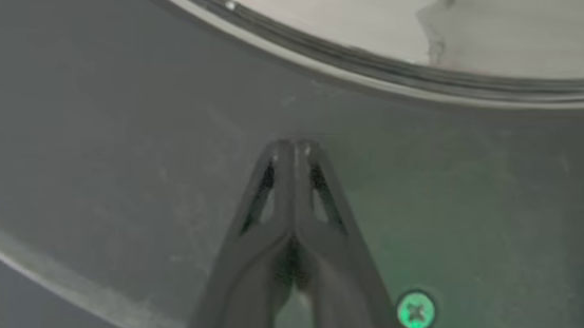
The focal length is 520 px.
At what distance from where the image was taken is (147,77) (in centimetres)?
11.4

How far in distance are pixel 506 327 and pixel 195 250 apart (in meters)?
0.072

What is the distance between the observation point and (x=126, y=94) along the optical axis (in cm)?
11.2

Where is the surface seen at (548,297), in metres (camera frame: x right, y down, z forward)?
(0.058, 0.030, 0.119)

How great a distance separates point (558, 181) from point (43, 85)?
117mm

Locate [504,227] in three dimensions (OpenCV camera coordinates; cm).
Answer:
(4.7, 1.4, 11.8)

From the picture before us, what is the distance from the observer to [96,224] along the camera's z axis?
0.107 m

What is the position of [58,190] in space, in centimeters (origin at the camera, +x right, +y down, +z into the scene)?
(-4.9, 0.5, 10.7)

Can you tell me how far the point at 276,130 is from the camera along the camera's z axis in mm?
114

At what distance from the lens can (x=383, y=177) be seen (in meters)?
0.115

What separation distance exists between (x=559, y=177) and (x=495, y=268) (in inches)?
1.02

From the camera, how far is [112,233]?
0.107 m

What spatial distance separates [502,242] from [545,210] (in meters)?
0.012

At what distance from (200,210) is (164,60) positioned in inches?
1.39

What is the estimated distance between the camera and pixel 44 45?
0.112 meters

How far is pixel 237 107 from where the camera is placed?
0.379 feet

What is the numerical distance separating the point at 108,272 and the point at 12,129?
0.121ft

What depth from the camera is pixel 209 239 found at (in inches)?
4.32
